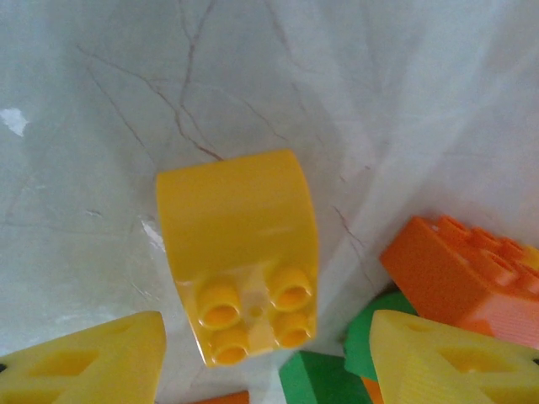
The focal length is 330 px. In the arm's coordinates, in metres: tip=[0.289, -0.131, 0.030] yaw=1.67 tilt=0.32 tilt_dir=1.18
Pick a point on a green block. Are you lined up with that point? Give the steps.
Green block: pixel (313, 378)
Going straight down, the gripper lands at: (267, 328)
Error right in the image ≈ 0.019 m
Error up in the image ≈ -0.042 m
Image right, in the arm's axes = (cos(yaw), sin(yaw)) = (cos(1.67), sin(1.67)) = (-0.099, 0.995)
Image up, in the arm's axes = (-sin(yaw), cos(yaw)) = (-0.995, -0.099)
Move = error right × image right + error up × image up = 0.019 × (-0.099, 0.995) + (-0.042) × (-0.995, -0.099) = (0.040, 0.023) m
New position = tip + move = (0.289, -0.131) + (0.040, 0.023) = (0.329, -0.108) m
Distance to move = √(0.040² + 0.023²) = 0.046 m
Lined up (within 0.02 m)? 0.046 ≥ 0.02, so no
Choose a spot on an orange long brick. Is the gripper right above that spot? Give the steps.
Orange long brick: pixel (465, 278)
Going straight down, the gripper lands at: (267, 328)
Error right in the image ≈ 0.048 m
Error up in the image ≈ 0.018 m
Image right, in the arm's axes = (cos(yaw), sin(yaw)) = (cos(1.67), sin(1.67)) = (-0.099, 0.995)
Image up, in the arm's axes = (-sin(yaw), cos(yaw)) = (-0.995, -0.099)
Move = error right × image right + error up × image up = 0.048 × (-0.099, 0.995) + 0.018 × (-0.995, -0.099) = (-0.023, 0.046) m
New position = tip + move = (0.289, -0.131) + (-0.023, 0.046) = (0.266, -0.085) m
Distance to move = √((-0.023)² + 0.046²) = 0.051 m
Lined up (within 0.02 m)? 0.051 ≥ 0.02, so no
